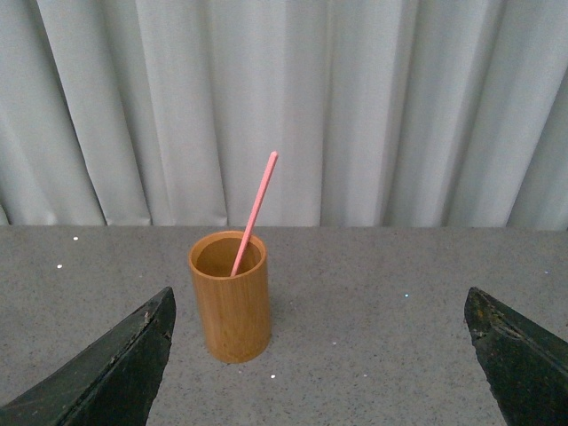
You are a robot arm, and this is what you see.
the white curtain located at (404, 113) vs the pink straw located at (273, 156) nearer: pink straw
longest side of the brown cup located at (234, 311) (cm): 14.8
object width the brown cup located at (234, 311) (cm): 7.5
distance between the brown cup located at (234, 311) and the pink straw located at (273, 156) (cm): 16.6
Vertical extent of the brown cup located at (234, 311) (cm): 12.9
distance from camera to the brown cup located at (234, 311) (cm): 35.8
